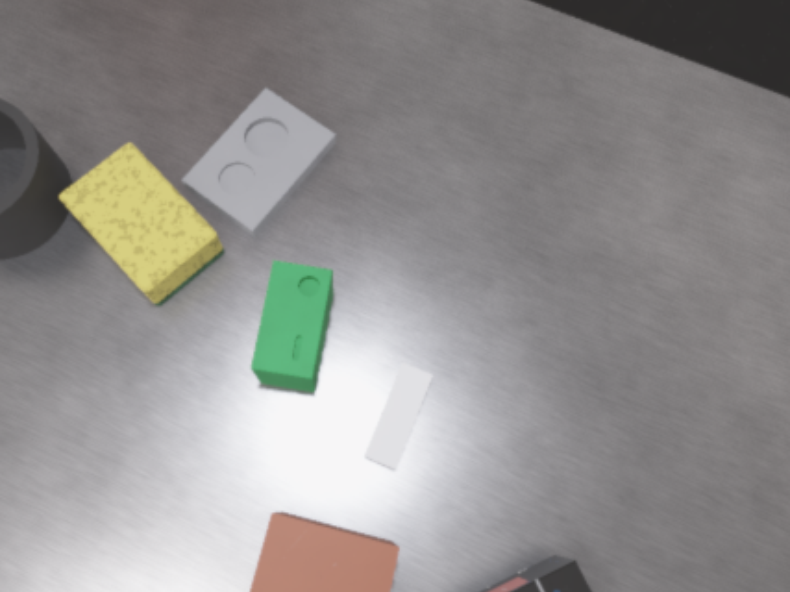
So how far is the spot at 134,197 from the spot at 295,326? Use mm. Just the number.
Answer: 137
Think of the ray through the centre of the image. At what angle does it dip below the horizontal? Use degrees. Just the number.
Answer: 70
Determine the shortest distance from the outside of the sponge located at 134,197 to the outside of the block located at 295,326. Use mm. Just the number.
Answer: 44
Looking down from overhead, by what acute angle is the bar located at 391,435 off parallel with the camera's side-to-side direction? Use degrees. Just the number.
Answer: 68
